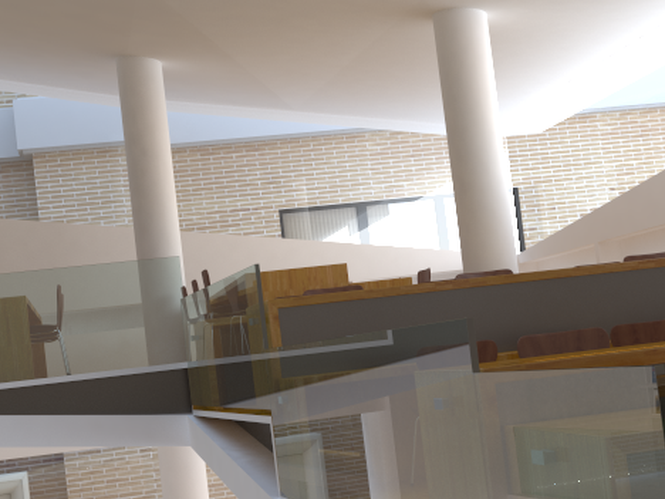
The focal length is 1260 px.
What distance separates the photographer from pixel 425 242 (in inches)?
565

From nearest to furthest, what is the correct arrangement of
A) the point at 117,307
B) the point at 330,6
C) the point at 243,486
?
1. the point at 243,486
2. the point at 117,307
3. the point at 330,6

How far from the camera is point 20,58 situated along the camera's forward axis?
40.9ft

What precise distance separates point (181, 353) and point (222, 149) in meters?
5.33

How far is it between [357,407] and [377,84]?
792 centimetres

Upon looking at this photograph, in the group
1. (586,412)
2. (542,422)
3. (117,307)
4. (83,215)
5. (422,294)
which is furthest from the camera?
(83,215)

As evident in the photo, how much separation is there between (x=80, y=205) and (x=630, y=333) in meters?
8.58

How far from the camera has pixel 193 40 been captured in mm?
11027

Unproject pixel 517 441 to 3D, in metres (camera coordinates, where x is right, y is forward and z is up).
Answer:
(0.52, 3.56, -0.54)

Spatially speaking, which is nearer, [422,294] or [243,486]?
[422,294]

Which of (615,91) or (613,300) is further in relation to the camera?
(615,91)

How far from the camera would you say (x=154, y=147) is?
11742mm

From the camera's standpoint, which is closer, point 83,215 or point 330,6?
point 330,6

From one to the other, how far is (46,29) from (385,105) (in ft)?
13.2

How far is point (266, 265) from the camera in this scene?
13730 millimetres

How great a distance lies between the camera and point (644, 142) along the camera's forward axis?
11210mm

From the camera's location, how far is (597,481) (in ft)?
10.2

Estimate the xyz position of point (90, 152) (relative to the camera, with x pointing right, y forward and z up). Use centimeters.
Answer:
(-265, 1372, 105)

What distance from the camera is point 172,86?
13092mm

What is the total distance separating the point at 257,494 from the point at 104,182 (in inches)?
294

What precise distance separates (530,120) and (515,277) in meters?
7.23

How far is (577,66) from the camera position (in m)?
11.8

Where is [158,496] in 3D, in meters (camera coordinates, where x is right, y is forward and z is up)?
(-1.88, 13.49, -2.67)
